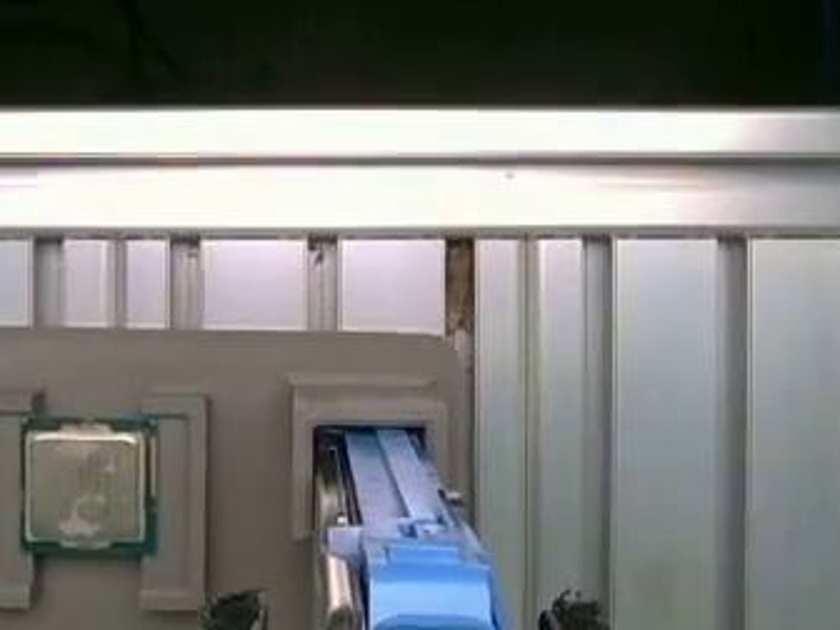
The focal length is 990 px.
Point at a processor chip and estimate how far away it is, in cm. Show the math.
Pixel: (86, 468)
Opposite edges: (88, 421), (88, 553)
Size in pixels = 553 - 421 = 132 px
Real size ~ 3.6 cm
Distance = focal length * real size / size in pixels = 990 * 3.6 / 132 = 27.0 cm
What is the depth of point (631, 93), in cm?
112.1
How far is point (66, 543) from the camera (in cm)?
26.7
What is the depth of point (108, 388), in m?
0.275
